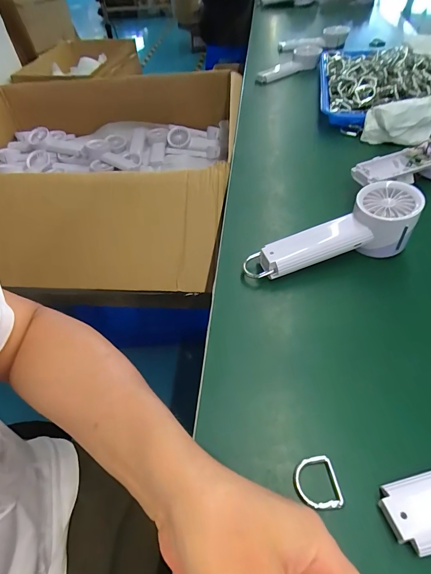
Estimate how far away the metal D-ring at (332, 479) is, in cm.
24.3
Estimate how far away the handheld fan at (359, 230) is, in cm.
37.1
